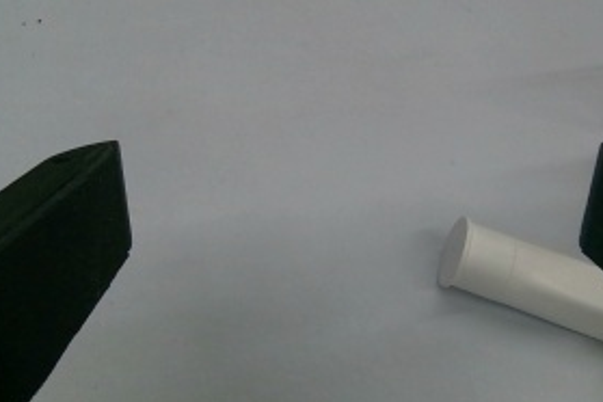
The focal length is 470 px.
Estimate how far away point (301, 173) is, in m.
0.207
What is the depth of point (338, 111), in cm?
23.5
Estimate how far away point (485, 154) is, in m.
0.230
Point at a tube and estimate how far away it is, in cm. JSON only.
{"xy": [526, 277], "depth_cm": 16.4}
